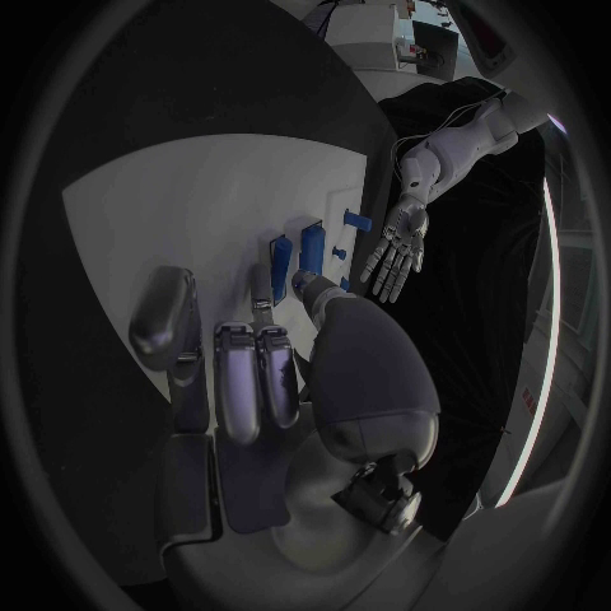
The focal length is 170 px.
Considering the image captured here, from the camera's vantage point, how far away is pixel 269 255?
16.6cm

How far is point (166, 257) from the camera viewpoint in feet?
0.281

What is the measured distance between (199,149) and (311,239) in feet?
0.382

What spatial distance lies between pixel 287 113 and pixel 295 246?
0.113m

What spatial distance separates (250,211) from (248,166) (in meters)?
0.030

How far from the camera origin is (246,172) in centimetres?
11.3

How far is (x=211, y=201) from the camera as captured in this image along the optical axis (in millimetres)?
100

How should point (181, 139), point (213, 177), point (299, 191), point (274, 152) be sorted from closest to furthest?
point (181, 139), point (213, 177), point (274, 152), point (299, 191)

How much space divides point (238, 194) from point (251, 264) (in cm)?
5.2

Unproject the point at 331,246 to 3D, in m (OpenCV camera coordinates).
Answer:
(0.050, -0.078, 0.275)

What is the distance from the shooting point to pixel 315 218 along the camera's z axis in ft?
0.690

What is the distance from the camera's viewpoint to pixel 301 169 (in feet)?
0.533

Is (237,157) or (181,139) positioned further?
(237,157)

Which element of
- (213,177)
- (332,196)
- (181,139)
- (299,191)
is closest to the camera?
(181,139)

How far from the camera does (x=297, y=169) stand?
158 mm

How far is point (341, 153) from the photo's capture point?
21.3cm

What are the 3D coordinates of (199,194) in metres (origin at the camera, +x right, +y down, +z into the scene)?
(-0.066, -0.057, 0.090)

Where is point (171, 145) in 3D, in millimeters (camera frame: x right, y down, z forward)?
(-73, -71, 62)

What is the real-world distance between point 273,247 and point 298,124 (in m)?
0.105

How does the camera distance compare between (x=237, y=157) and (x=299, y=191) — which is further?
(x=299, y=191)

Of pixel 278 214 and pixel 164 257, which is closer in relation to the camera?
pixel 164 257

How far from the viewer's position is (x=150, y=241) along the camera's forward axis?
0.241ft

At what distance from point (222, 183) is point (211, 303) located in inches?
2.92
